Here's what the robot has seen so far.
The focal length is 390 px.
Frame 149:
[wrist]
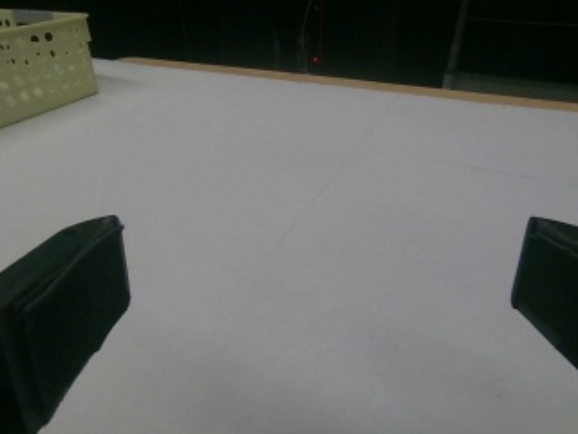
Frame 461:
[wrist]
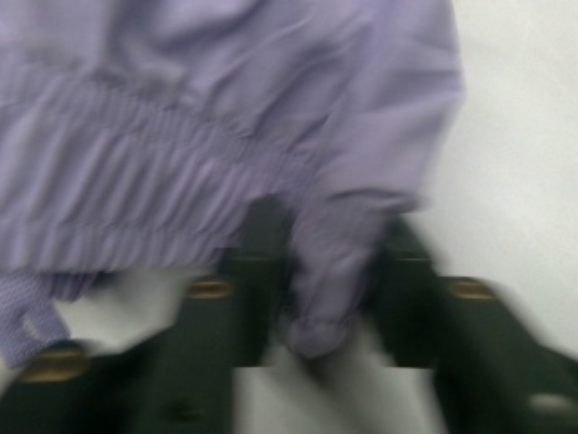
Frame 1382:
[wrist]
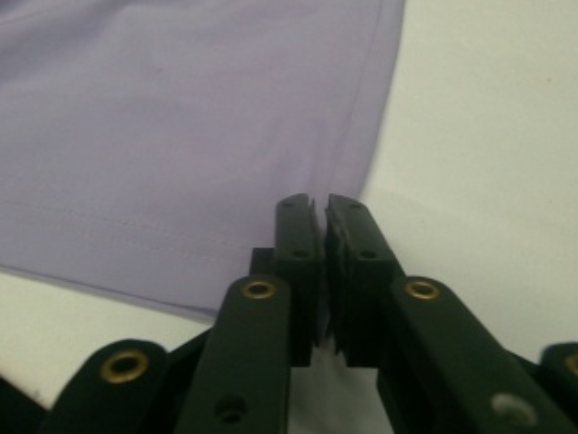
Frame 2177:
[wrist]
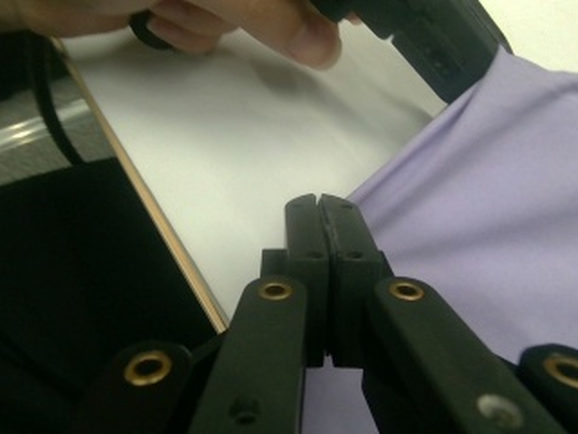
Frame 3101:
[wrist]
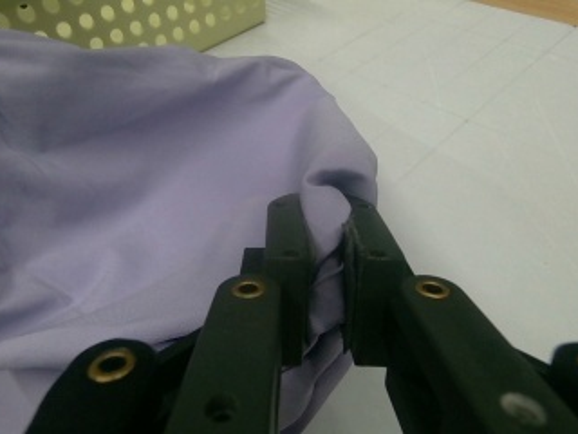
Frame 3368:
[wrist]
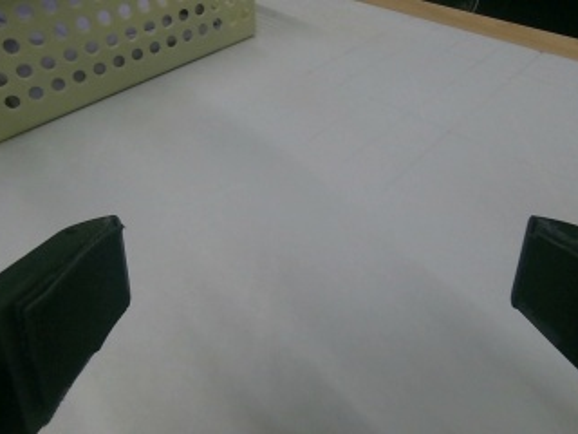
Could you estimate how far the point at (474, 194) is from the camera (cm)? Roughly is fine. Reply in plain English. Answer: The camera is 21 centimeters from the point at (474, 194).
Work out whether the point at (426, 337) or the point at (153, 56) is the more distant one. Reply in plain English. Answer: The point at (153, 56), by depth.
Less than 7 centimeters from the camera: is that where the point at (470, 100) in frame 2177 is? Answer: no
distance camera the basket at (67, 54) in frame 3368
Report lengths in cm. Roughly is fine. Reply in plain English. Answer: I'd estimate 26 centimeters.
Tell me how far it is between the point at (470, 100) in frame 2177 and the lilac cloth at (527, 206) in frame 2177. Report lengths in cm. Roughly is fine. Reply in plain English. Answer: approx 4 centimeters
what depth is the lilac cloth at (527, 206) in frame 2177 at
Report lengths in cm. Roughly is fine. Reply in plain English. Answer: 11 centimeters, roughly.
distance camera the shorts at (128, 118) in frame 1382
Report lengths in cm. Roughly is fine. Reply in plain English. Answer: Estimated at 15 centimeters.
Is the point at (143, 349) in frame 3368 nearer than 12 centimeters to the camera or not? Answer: no
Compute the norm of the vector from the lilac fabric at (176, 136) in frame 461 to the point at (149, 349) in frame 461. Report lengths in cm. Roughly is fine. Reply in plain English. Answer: 5 centimeters or so.
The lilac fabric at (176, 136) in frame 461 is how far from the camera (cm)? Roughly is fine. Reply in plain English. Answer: The depth is 9 centimeters.
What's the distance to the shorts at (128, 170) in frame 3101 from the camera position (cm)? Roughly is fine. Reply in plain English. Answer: About 17 centimeters.
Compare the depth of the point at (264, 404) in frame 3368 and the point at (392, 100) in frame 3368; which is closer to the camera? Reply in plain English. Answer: The closer one is the point at (264, 404) in frame 3368.
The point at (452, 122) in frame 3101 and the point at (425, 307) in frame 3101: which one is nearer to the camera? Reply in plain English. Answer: The nearer one is the point at (425, 307) in frame 3101.
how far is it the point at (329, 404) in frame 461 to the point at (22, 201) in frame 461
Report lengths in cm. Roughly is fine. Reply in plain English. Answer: Around 8 centimeters, point to point.
